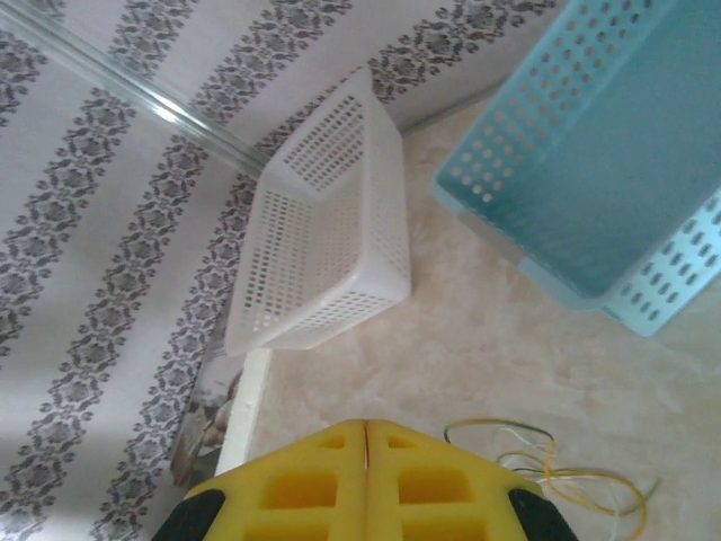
Point column 675, row 109 closer than point column 509, row 502? no
Give me the depth of point column 202, row 224. Use mm. roughly 806 mm
how far away is point column 91, row 277 from the camera in this shot
Use mm. roughly 687 mm
